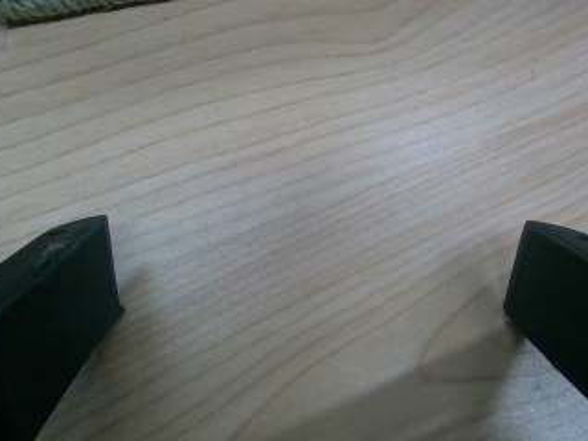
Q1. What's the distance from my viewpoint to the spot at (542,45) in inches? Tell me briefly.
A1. Somewhere near 5.4 inches.

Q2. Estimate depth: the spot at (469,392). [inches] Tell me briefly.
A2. 3.6 inches.

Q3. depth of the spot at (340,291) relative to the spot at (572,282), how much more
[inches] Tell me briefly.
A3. Around 1.0 inches deeper.

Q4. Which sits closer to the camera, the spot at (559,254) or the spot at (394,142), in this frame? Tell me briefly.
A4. That would be the spot at (559,254).

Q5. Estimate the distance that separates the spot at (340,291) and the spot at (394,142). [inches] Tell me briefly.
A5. Around 1.9 inches.

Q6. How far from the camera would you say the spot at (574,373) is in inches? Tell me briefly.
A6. Somewhere near 2.9 inches.

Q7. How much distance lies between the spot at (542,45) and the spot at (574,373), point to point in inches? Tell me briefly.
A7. Estimated: 4.4 inches.

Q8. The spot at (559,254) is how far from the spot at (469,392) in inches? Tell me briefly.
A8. Straight line: 1.5 inches.

